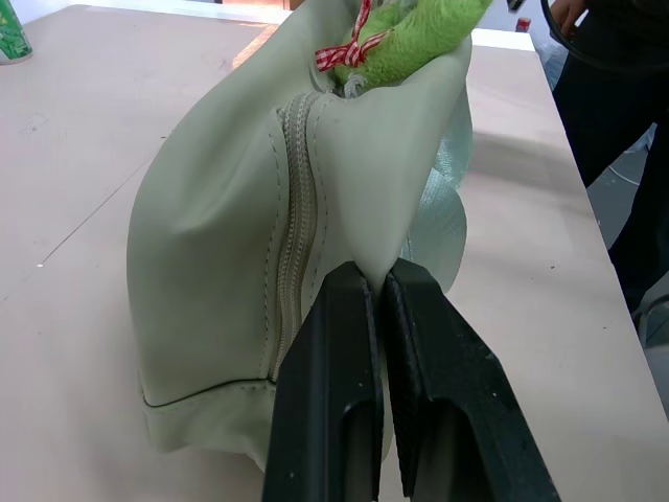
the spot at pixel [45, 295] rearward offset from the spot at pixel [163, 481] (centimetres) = 7.1
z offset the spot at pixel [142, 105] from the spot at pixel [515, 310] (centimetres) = 17.5
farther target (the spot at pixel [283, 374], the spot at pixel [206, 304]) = spot at pixel [206, 304]
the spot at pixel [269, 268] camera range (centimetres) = 11.4
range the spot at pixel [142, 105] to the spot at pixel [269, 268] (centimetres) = 40.7
